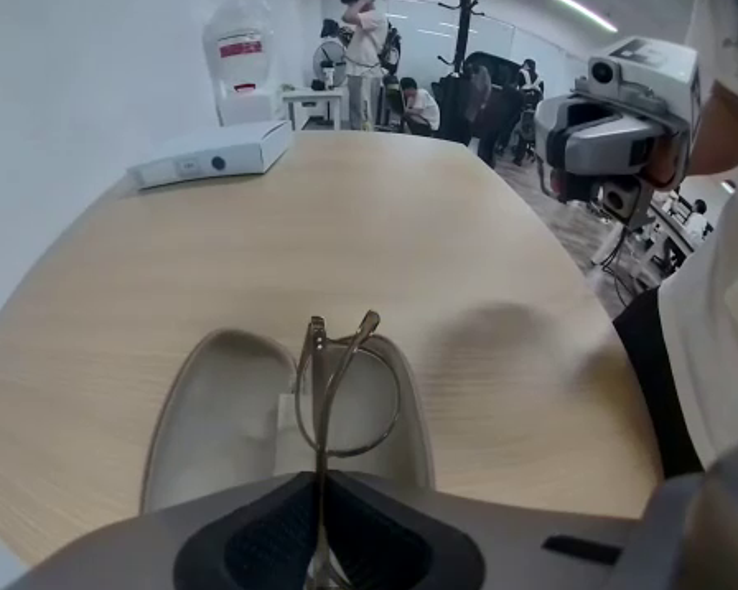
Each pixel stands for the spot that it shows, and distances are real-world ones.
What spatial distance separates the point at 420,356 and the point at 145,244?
0.394m

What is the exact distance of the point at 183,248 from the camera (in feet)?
0.896

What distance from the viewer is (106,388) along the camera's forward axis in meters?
0.134

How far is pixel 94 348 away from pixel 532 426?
0.432 metres

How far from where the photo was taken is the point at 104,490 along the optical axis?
3.16 inches

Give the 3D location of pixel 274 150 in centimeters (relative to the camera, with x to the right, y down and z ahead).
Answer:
(-18.1, -30.8, 47.0)

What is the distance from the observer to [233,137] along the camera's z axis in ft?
1.395

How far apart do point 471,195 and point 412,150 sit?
0.247m

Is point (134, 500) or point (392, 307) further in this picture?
point (392, 307)

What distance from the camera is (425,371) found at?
203mm

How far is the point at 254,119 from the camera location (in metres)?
1.112

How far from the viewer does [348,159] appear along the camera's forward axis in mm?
531

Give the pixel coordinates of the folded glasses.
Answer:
(343, 399)

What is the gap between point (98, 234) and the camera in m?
0.289

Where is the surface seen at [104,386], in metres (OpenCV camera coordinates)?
(-0.237, 0.074, 0.134)

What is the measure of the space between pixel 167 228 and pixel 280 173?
0.236 metres

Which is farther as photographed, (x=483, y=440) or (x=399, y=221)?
(x=399, y=221)

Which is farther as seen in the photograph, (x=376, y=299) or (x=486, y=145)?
(x=486, y=145)

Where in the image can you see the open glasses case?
(214, 416)
